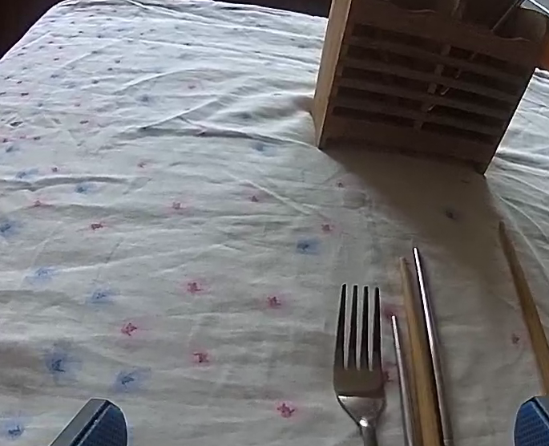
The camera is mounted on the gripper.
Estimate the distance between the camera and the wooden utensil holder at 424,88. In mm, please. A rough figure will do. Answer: 329 mm
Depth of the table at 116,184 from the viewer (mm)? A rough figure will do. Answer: 289 mm
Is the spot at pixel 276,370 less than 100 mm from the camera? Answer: nope
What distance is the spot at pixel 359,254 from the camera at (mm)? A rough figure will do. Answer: 274 mm
